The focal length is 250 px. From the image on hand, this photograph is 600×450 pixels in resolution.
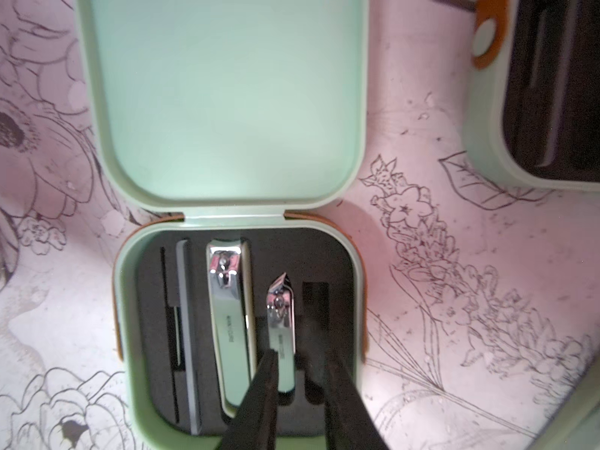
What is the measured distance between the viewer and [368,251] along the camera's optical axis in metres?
0.125

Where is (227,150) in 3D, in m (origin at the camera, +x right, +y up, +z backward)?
(-0.031, 0.030, -0.107)

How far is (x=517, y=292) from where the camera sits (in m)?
0.127

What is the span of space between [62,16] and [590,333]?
29.4 cm

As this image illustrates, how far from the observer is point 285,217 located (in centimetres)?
10.9

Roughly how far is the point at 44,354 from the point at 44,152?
3.92 inches

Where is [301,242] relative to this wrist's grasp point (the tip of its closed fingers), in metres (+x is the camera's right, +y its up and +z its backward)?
(0.000, 0.042, -0.016)

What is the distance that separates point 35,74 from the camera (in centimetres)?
11.9

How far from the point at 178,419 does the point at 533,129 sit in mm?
202

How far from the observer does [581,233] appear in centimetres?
12.2

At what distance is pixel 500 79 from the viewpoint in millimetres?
95

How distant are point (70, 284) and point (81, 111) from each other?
3.21 inches

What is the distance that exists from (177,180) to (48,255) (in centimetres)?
8.5

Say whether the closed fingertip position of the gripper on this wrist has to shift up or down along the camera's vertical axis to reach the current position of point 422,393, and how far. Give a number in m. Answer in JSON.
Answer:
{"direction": "down", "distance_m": 0.034}

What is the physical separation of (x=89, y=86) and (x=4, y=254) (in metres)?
0.099

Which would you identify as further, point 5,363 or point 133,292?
point 5,363

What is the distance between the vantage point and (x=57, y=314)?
13.4 centimetres

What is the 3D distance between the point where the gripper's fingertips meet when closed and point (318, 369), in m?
0.031

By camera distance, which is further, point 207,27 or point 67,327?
point 67,327

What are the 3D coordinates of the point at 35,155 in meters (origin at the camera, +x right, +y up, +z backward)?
(-0.130, 0.032, -0.123)

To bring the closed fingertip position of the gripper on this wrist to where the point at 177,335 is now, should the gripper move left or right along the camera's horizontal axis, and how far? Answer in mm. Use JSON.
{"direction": "left", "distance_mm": 59}

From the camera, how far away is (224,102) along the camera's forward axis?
104mm

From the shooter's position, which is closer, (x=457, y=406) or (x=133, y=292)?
(x=133, y=292)

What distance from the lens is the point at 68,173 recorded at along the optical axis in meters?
0.124

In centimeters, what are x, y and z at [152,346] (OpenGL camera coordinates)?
(-7.0, -5.3, -12.1)
